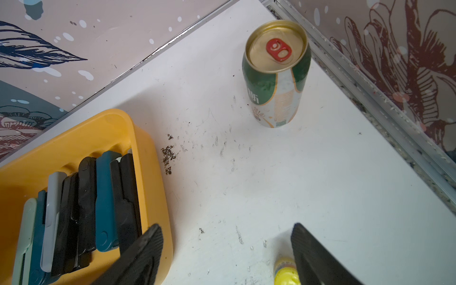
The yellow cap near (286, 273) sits twelve centimetres from the gripper's fingertips.
